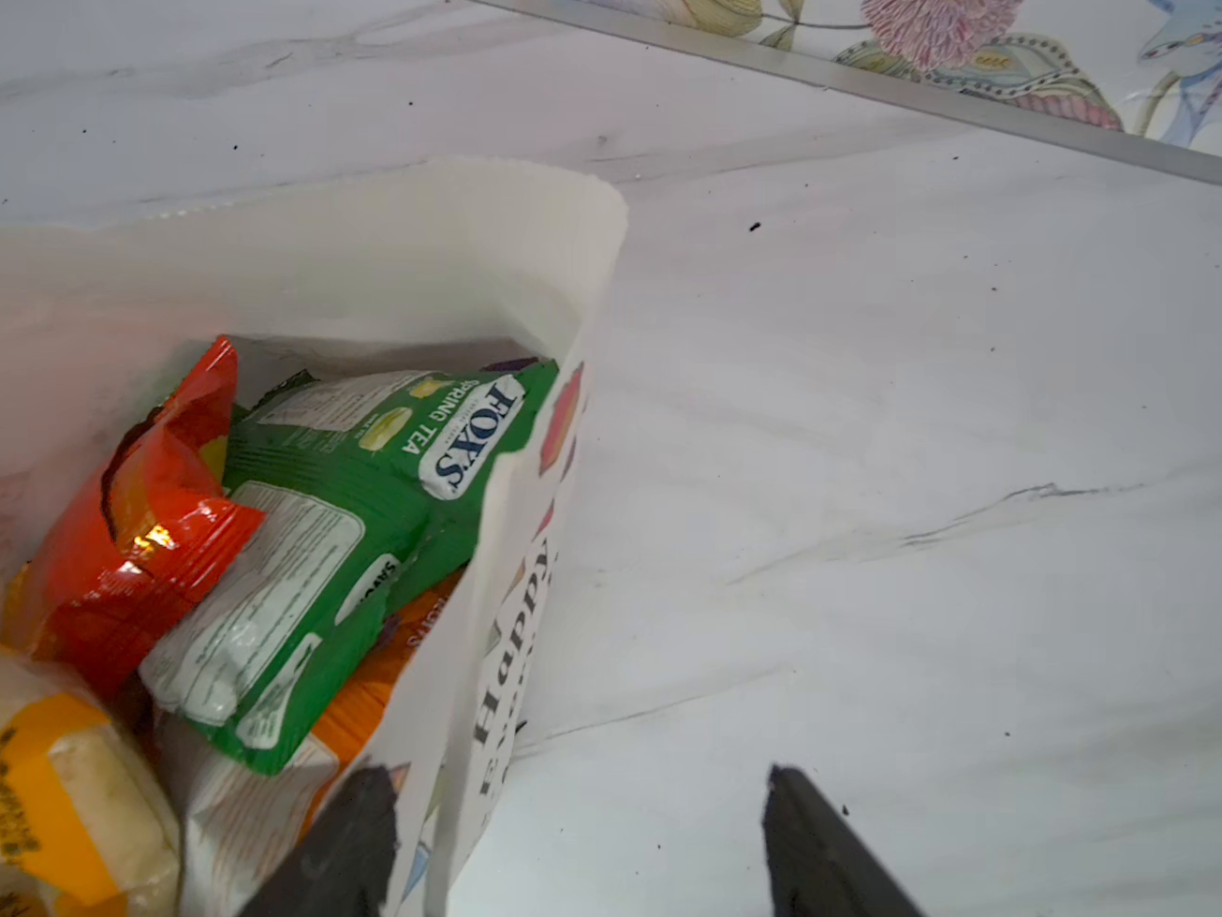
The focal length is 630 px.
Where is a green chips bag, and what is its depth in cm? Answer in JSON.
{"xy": [356, 458], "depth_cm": 18.5}
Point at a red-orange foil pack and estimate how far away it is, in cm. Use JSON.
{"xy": [138, 552], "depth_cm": 15.5}
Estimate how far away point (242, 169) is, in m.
0.427
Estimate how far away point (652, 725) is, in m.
0.338
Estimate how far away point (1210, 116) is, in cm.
41.5
